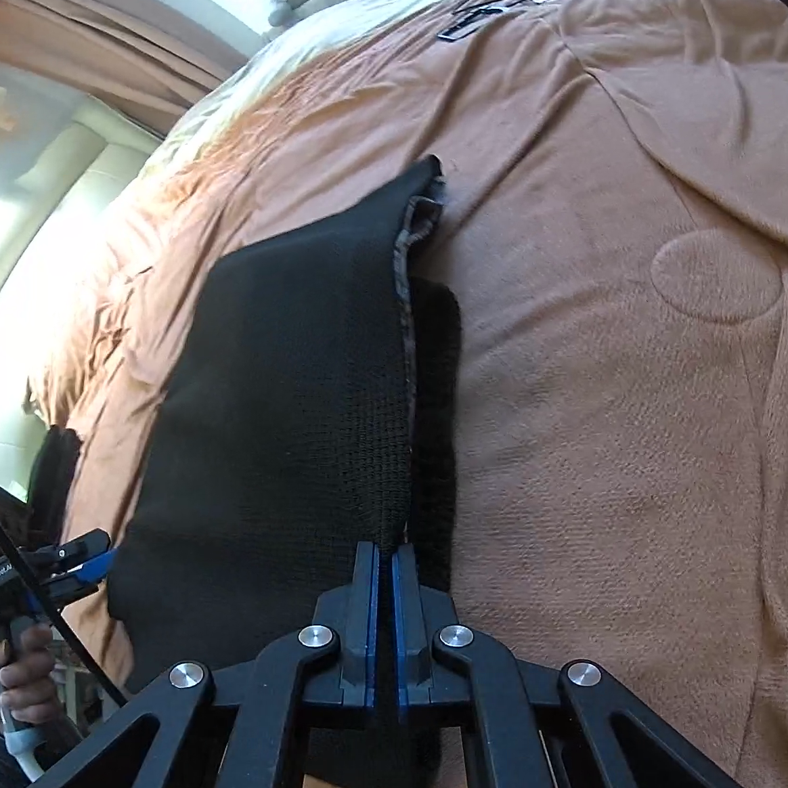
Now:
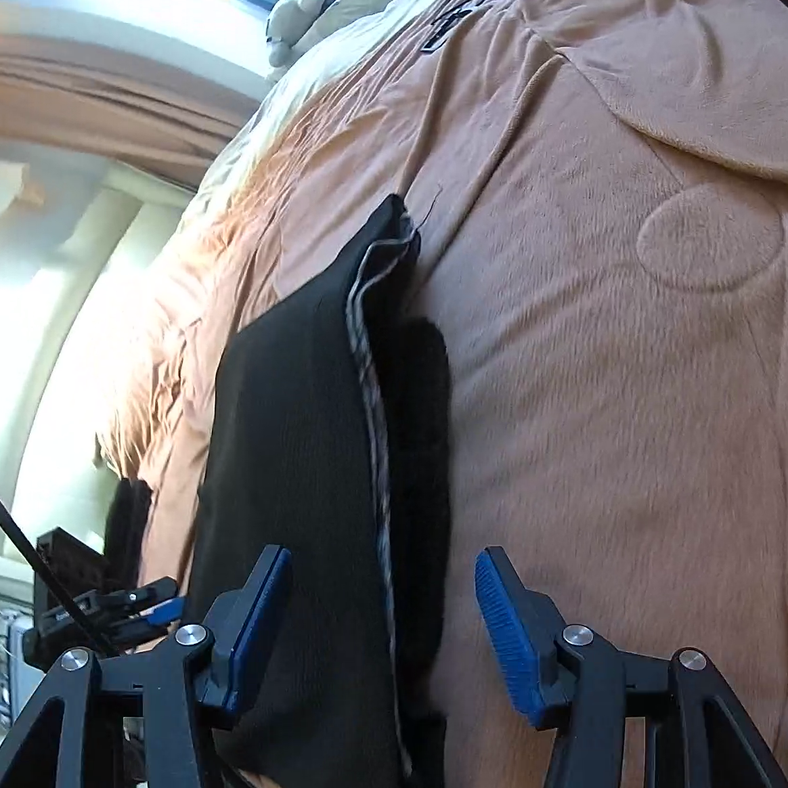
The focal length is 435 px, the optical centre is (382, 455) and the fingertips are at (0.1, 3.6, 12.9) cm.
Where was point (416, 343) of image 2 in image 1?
[442, 306]
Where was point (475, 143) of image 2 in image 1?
[490, 138]
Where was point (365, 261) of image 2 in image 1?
[411, 211]
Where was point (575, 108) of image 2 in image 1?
[600, 130]
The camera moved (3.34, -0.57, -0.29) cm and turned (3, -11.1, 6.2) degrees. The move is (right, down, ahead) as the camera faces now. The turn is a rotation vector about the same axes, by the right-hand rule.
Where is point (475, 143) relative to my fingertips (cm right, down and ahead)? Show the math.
In image 1: (490, 138)
Lens distortion: significant, but it mostly cancels in the depth
Corrected for the turn = (490, 138) rotated by (-3, 11.1, -6.2) degrees = (543, 139)
Shift in x = 543 − 475 = 68 px
Pixels from centre = 543 − 382 = 161 px
Depth = (focal length × move right − pixels from centre × move ahead) ÷ shift = (435 × 3.34 − 161 × (-0.29)) ÷ 68 = (1452.9 − (-46.69)) ÷ 68 = 1499.59 ÷ 68 = 22.1 cm
Right of the camera ≈ 5.9 cm
Down from the camera ≈ -20.0 cm
Offset = (right, down, depth) − fingertips = (5.9, -20.0, 22.1) − (0.1, 3.6, 12.9) = (5.8, -23.6, 9.2) cm
If I closed now, would that point be between the fingertips? no
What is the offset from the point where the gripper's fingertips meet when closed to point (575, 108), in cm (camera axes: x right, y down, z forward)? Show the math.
In image 1: (600, 130)
Lens distortion: significant, but it mostly cancels in the depth
Corrected for the turn = (600, 130) rotated by (-3, 11.1, -6.2) degrees = (666, 102)
Shift in x = 666 − 575 = 91 px
Pixels from centre = 666 − 382 = 284 px
Depth = (focal length × move right − pixels from centre × move ahead) ÷ shift = (435 × 3.34 − 284 × (-0.29)) ÷ 91 = (1452.9 − (-82.36)) ÷ 91 = 1535.26 ÷ 91 = 16.9 cm
Right of the camera ≈ 11.0 cm
Down from the camera ≈ -19.8 cm
Offset = (right, down, depth) − fingertips = (11.0, -19.8, 16.9) − (0.1, 3.6, 12.9) = (10.9, -23.4, 4.0) cm
If I closed now, would that point be between the fingertips? no
